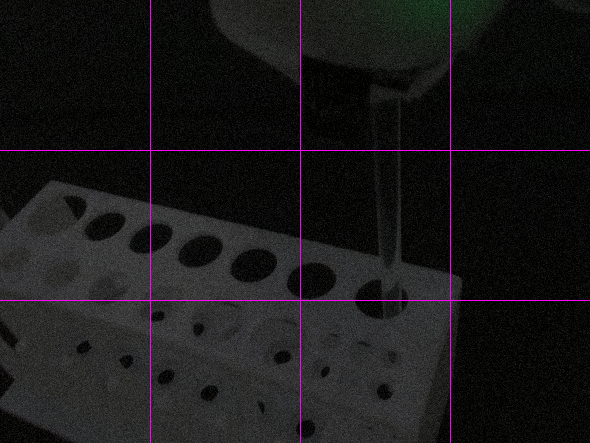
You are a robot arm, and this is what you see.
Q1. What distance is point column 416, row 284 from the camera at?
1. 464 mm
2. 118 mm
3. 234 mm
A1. 3

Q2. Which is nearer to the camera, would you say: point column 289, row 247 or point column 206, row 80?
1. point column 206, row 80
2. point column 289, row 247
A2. 2

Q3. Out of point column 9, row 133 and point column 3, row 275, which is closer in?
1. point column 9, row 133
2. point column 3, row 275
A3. 2

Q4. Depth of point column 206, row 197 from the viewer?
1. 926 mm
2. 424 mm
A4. 2

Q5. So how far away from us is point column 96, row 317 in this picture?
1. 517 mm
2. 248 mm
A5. 2

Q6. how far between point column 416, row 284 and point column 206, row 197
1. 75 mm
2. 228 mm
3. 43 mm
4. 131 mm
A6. 2

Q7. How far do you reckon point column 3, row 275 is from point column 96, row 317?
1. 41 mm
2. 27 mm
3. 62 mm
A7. 3

